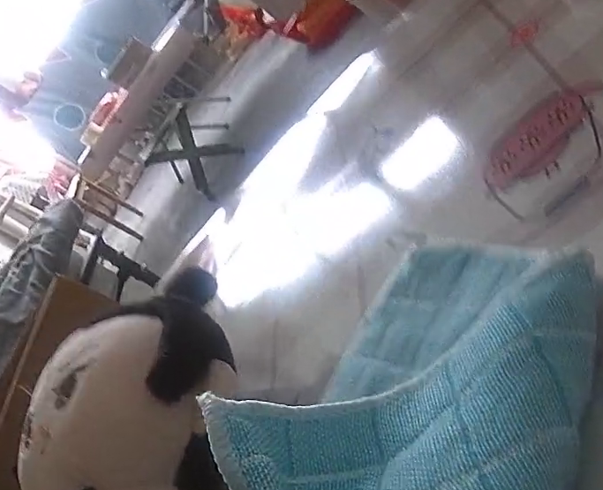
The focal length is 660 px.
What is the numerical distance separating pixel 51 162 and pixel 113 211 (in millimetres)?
1120

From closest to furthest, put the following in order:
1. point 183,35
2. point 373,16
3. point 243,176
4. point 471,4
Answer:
point 471,4
point 373,16
point 243,176
point 183,35

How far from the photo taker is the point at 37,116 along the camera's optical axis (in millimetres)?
4048

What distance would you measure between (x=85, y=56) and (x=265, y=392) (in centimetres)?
398.0

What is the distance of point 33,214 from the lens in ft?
10.954

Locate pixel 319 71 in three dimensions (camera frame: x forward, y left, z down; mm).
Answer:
(2210, -62, -596)

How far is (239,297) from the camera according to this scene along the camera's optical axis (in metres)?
0.467

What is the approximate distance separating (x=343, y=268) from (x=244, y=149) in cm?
211.7

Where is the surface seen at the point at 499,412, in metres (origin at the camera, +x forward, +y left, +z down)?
(0.147, -0.047, 0.038)

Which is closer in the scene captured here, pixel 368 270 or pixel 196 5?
pixel 368 270

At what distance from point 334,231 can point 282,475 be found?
0.265 metres

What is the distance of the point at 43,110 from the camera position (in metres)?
4.039

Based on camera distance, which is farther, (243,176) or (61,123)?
(61,123)

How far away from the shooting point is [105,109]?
9.341 ft

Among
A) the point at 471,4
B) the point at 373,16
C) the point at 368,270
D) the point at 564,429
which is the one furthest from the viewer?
the point at 373,16

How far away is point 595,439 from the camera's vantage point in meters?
0.158

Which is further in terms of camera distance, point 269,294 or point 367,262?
point 269,294

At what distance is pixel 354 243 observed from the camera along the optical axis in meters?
0.371

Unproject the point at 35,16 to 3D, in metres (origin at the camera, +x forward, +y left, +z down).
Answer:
(3.534, 1.529, -1.415)

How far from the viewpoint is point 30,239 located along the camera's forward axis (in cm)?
147.8

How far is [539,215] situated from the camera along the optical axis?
249mm

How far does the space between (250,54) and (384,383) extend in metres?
3.278

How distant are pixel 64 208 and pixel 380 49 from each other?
47.84 inches
